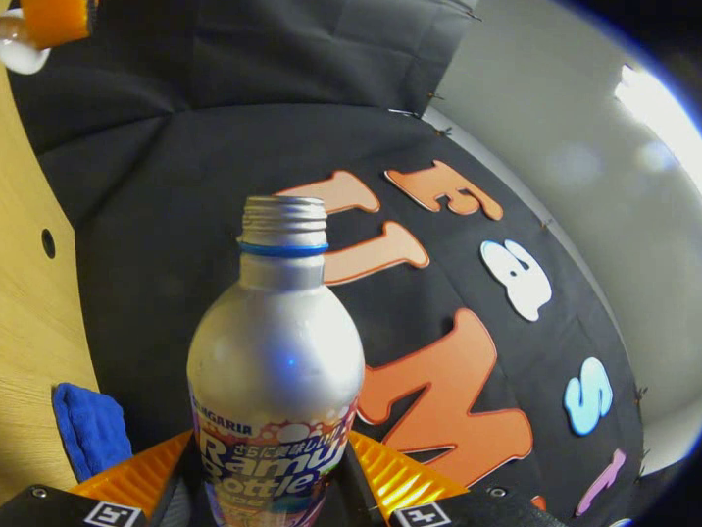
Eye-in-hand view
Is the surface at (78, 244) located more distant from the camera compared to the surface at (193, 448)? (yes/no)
Yes.

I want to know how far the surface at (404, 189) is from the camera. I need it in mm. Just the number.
759

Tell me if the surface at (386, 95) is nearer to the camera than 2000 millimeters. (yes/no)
Yes.

